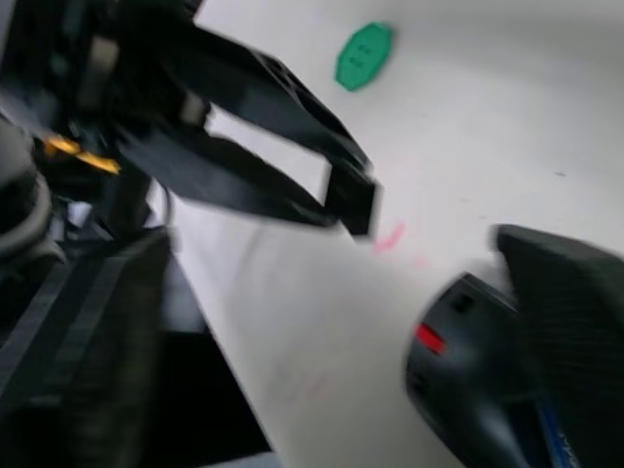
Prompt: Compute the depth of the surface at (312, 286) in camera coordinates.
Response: approx. 0.306 m

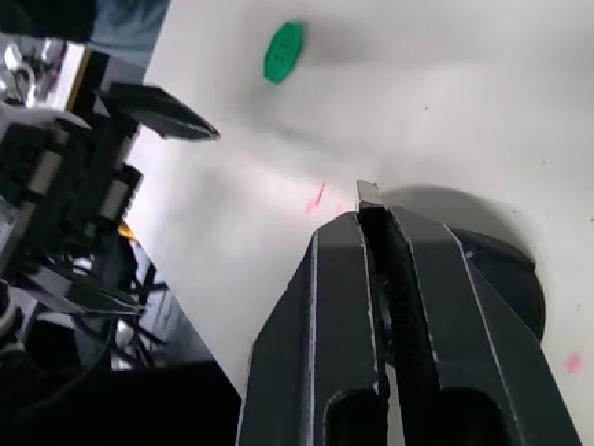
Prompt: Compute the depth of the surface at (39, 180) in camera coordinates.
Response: approx. 0.243 m

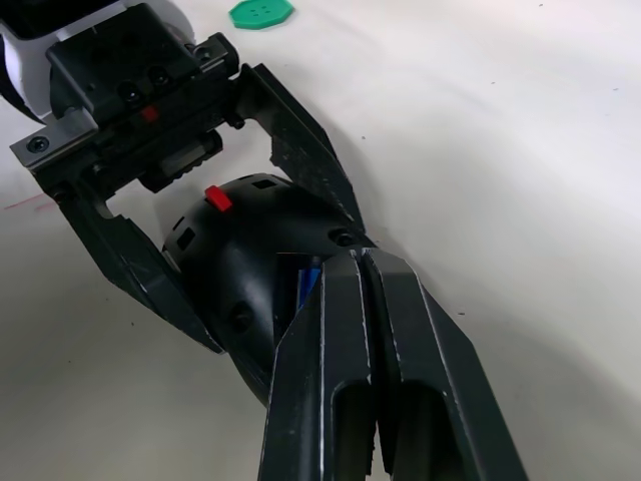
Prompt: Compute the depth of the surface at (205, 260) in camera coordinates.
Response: approx. 0.133 m

